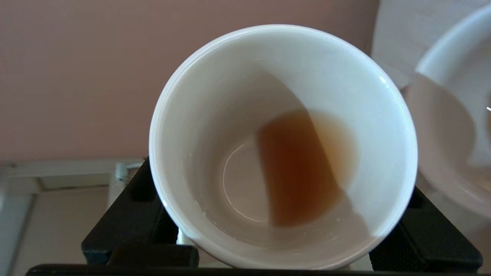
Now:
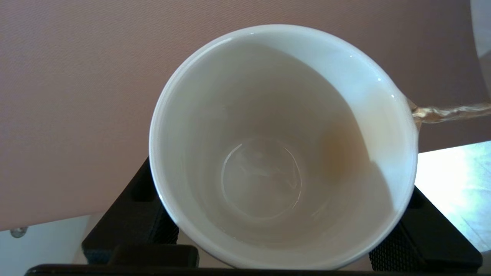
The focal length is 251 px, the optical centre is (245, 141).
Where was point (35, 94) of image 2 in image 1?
out of view
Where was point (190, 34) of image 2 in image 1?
out of view
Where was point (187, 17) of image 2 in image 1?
out of view
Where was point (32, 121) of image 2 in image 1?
out of view
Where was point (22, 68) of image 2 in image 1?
out of view
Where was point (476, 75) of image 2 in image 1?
hidden
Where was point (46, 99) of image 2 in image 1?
out of view
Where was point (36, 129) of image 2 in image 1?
out of view
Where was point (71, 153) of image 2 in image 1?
out of view
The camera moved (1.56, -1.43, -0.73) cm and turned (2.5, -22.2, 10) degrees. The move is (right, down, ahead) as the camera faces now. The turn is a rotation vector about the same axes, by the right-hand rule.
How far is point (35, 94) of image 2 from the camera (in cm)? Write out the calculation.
In image 1: out of view, so can't triangulate
Estimated depth ≈ 28.4 cm
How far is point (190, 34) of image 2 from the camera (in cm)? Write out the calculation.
In image 1: out of view, so can't triangulate
Estimated depth ≈ 27.0 cm
